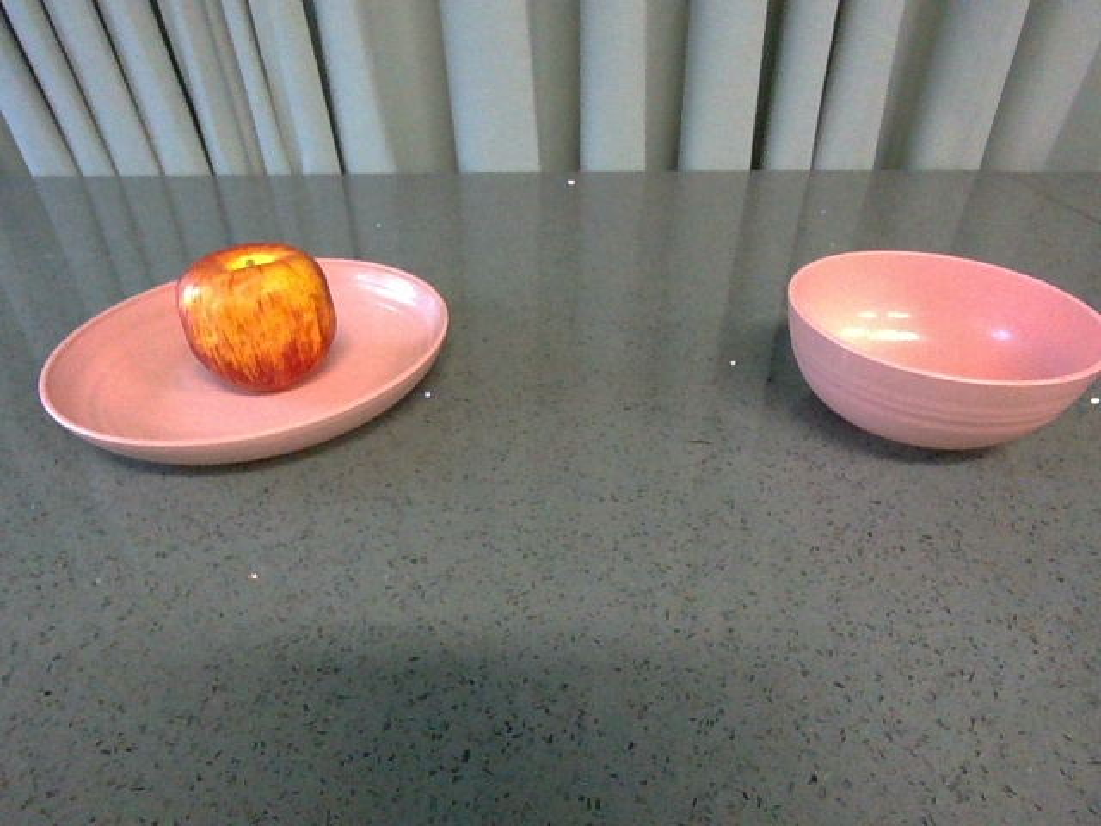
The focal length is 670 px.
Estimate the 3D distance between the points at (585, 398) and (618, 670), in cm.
16.0
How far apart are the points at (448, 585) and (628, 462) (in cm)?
10.3
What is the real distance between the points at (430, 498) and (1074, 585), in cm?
24.7
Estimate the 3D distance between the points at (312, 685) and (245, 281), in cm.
18.5
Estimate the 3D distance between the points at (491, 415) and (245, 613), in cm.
14.5
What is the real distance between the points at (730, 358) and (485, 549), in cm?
19.7
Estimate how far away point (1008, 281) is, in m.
0.345
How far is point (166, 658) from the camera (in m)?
0.222
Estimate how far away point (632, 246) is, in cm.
53.0
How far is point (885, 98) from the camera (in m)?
0.667
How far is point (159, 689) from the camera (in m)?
0.213
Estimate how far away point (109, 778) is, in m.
0.190
